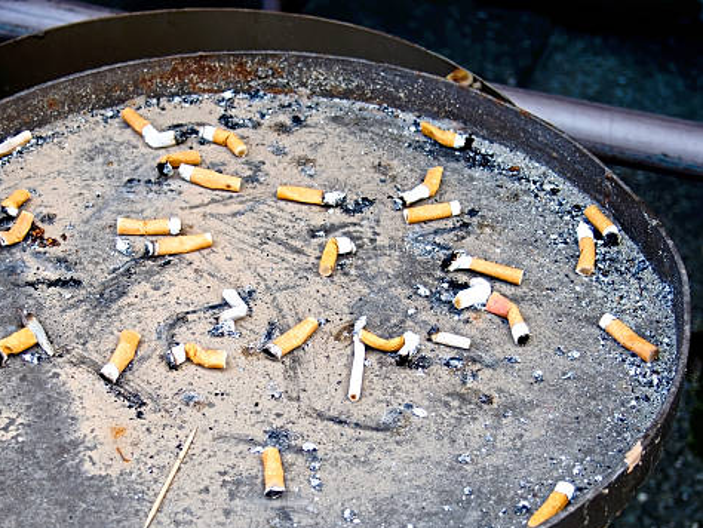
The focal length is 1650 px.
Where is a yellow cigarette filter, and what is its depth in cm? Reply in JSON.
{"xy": [178, 245], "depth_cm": 83.7}
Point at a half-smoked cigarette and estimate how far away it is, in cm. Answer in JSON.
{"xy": [358, 362], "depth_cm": 77.3}
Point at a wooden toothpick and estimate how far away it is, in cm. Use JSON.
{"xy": [169, 478], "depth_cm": 72.9}
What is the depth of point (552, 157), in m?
0.897
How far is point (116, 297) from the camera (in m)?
0.815
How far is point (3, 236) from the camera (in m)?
0.837
